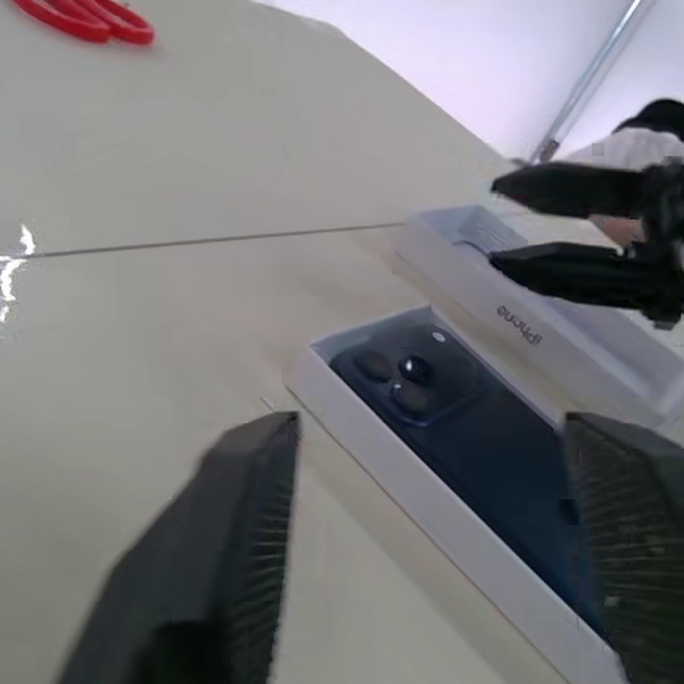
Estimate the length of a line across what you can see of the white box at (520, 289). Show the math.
Physical size ≈ 19.3 cm
Opposite edges: (424, 213), (675, 414)
Size in pixels = sqrt((675 - 424)^2 + (414 - 213)^2) = 322 px
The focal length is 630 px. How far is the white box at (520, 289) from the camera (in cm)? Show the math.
Depth = focal length * physical size / size in pixels = 630 * 19.3 / 322 = 37.8 cm
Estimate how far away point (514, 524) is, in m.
0.212
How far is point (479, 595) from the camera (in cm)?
21.3
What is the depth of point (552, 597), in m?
0.197
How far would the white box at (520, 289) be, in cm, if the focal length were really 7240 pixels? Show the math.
Depth = focal length * physical size / size in pixels = 7240 * 19.3 / 322 = 434.0 cm
